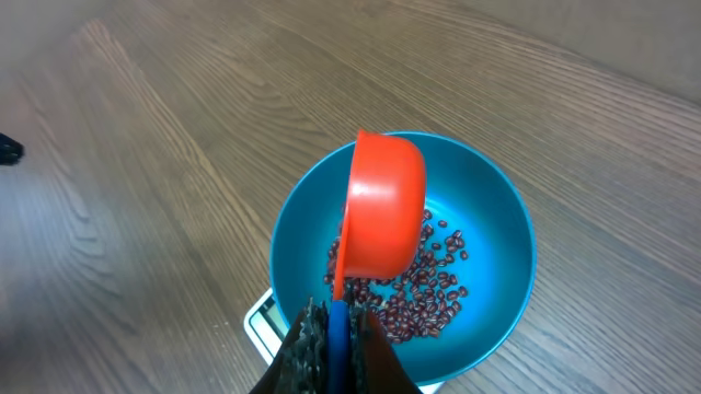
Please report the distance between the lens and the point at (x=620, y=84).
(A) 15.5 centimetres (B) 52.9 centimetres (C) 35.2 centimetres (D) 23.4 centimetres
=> (C) 35.2 centimetres
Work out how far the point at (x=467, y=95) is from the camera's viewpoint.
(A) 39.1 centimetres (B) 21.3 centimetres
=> (A) 39.1 centimetres
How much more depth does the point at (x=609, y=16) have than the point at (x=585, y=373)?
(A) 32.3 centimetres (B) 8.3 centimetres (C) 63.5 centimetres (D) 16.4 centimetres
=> (B) 8.3 centimetres
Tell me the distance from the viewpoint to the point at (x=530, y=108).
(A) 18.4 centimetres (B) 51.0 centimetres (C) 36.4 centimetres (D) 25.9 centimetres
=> (C) 36.4 centimetres
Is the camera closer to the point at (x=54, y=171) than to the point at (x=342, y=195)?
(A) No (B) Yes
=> (A) No
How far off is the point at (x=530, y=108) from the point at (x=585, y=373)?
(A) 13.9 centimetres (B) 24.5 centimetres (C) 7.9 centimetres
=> (B) 24.5 centimetres
